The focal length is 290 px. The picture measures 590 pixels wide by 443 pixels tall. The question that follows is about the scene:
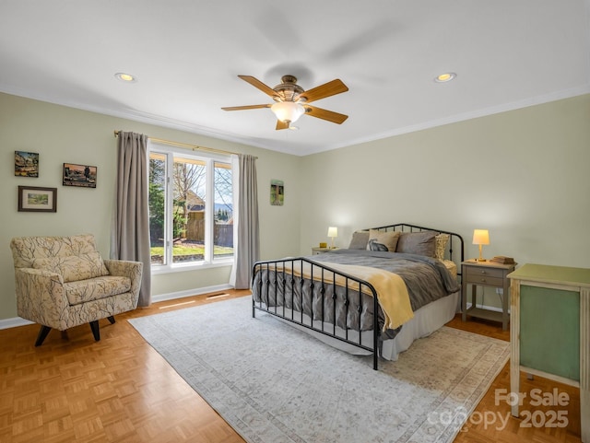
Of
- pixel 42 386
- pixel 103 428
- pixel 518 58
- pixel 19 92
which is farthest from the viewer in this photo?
pixel 19 92

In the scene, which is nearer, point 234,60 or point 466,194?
point 234,60

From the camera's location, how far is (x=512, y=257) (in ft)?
11.7

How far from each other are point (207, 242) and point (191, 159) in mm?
1402

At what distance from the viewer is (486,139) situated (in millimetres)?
3748

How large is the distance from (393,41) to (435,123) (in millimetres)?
2217

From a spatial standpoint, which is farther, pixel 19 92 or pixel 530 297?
pixel 19 92

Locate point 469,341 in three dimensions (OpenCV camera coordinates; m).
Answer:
(1.73, 1.19, 2.90)

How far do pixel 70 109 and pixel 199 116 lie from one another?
4.97 feet

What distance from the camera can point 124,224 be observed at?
384cm

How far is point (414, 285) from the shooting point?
8.97 ft

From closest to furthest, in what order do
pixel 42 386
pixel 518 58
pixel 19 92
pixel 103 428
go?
pixel 103 428 < pixel 42 386 < pixel 518 58 < pixel 19 92

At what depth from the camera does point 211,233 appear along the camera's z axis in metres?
4.95

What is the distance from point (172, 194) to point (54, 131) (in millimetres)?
1576

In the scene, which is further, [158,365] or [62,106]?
[62,106]

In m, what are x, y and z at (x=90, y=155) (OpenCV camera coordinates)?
(-2.62, -0.85, 3.75)

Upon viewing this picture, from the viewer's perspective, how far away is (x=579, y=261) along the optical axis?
3.13 metres

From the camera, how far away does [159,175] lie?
14.6ft

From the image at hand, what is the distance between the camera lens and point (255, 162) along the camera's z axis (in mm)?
5441

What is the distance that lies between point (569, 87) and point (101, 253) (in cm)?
580

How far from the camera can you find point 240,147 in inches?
207

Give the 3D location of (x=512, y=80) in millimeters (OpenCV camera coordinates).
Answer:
(2200, -1429, 2959)

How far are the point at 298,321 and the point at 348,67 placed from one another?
2527mm
